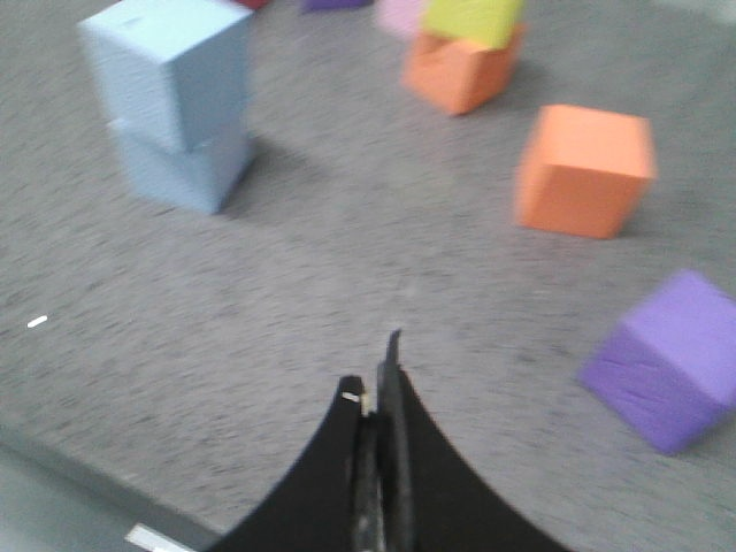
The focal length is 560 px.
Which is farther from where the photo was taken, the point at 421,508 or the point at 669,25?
the point at 669,25

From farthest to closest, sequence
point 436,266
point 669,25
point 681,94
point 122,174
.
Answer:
point 669,25 > point 681,94 > point 122,174 > point 436,266

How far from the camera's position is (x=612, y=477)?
0.952ft

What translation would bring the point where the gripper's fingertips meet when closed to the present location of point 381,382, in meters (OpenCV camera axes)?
(0.000, -0.009, -0.008)

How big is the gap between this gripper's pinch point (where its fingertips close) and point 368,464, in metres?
0.03

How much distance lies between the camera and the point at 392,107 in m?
0.47

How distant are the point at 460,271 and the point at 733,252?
197mm

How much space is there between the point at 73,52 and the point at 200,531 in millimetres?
408

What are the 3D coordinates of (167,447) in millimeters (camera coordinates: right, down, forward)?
(-98, 92, 283)

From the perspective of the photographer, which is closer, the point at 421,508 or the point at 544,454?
the point at 421,508

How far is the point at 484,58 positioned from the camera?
43.6 cm

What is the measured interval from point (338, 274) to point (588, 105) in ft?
0.95

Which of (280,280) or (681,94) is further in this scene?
(681,94)

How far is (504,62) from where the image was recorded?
1.527 ft

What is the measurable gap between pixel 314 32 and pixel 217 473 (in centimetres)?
40.6

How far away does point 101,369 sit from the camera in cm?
30.6

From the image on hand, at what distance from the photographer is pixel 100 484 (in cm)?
27.1

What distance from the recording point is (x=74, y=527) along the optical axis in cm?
26.0

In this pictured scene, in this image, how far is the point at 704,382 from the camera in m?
0.26

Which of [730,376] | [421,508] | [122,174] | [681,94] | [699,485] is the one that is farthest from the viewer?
[681,94]

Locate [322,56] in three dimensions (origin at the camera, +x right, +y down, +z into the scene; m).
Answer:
(-0.037, -0.183, 0.506)

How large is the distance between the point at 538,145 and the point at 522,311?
0.375 ft

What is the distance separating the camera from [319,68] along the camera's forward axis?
49.6 centimetres

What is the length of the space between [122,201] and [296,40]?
234mm

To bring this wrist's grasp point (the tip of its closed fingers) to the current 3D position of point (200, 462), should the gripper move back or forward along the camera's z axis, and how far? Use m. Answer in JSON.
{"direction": "forward", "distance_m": 0.162}

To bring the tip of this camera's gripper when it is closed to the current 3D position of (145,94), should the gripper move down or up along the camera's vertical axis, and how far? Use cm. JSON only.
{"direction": "up", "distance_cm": 12.3}

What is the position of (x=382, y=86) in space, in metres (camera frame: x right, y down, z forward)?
(0.016, -0.151, 0.486)
